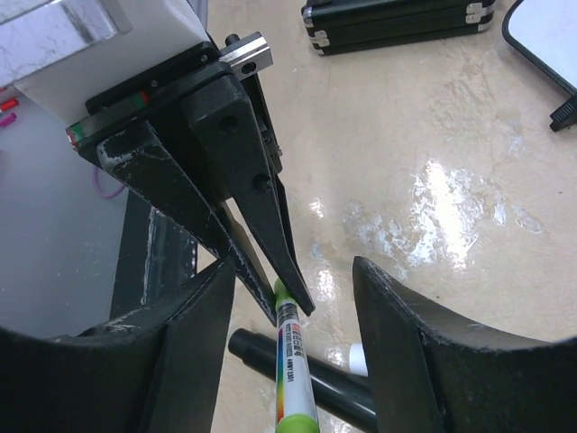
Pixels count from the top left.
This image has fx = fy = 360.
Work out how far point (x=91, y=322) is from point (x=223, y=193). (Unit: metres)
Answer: 0.341
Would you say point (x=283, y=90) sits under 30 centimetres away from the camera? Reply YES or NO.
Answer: NO
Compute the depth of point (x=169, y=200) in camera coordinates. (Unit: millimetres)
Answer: 138
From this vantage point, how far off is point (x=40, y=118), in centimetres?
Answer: 64.9
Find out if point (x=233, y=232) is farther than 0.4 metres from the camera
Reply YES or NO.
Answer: NO
